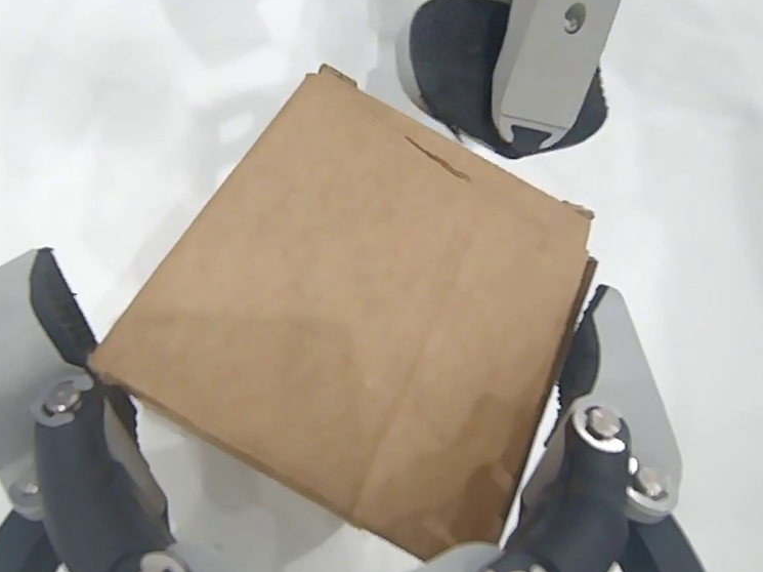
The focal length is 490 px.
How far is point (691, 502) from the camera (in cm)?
19.2
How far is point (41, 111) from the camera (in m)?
0.178
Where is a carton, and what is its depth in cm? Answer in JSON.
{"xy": [349, 353], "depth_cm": 9.2}
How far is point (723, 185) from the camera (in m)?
0.264
